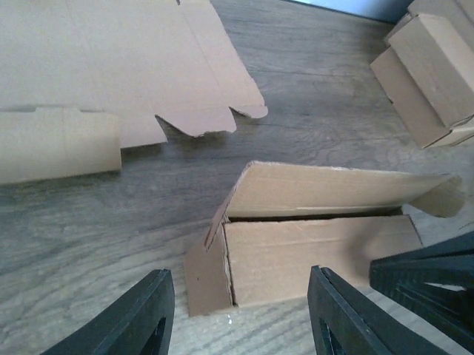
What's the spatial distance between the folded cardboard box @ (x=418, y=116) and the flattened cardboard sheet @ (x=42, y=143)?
51.5 cm
